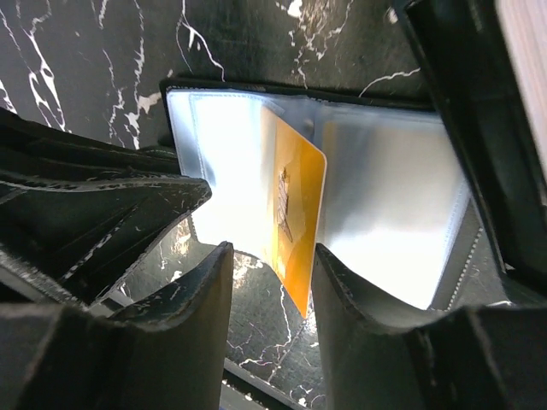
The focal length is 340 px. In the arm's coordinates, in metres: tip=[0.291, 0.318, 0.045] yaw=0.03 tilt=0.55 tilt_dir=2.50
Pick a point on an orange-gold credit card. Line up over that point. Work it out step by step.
Orange-gold credit card: at (299, 162)
Spot straight below the gripper: (282, 239)
Error right in the picture ~ 0.008 m
Error up in the picture ~ 0.042 m
Picture right, in the arm's axes = (cos(yaw), sin(yaw)) = (cos(0.03), sin(0.03)) = (1.000, 0.030)
Picture up, in the arm's axes = (-sin(yaw), cos(yaw)) = (-0.030, 1.000)
Move = error right * picture right + error up * picture up = 0.008 * (1.000, 0.030) + 0.042 * (-0.030, 1.000) = (0.007, 0.042) m
New position = tip + move = (0.291, 0.318) + (0.007, 0.042) = (0.298, 0.360) m
Length of the move = sqrt(0.007**2 + 0.042**2) = 0.043 m
Lined up already (within 0.02 m)? 0.043 >= 0.02, so no
